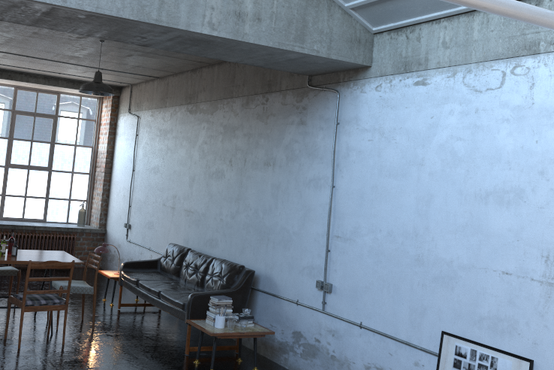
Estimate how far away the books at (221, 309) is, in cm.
769.7
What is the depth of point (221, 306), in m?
7.68
